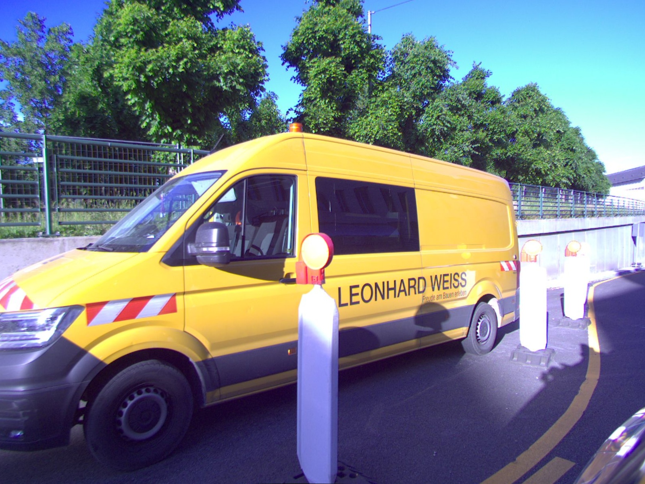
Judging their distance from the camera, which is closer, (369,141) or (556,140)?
(369,141)

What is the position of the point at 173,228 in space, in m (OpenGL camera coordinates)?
(-1.06, 0.09, -2.77)

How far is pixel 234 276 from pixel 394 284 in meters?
1.89

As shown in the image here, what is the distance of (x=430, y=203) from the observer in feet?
15.9

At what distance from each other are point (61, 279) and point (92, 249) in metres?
0.53

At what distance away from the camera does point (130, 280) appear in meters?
2.59

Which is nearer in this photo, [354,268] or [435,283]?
[354,268]

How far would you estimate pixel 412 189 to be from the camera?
4.57 meters

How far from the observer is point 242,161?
3237 millimetres

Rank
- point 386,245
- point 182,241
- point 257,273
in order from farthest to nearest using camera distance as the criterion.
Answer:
point 386,245 > point 257,273 > point 182,241

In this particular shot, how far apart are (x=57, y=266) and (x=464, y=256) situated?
439 centimetres

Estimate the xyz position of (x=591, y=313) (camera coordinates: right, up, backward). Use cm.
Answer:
(554, -142, -858)

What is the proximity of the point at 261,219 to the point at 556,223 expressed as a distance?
15.0 meters

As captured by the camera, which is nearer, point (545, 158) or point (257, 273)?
point (257, 273)

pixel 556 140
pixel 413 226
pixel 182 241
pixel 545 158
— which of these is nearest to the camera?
pixel 182 241

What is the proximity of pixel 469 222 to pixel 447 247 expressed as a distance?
0.64 m

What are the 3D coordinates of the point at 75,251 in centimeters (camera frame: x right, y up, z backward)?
(-219, -9, -345)

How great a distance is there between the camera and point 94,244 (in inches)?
133

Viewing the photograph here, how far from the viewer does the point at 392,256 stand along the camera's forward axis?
425 cm

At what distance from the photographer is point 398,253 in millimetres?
4334

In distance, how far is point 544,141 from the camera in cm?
3590

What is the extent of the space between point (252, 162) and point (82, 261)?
4.76 feet

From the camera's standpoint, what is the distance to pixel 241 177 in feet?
10.5
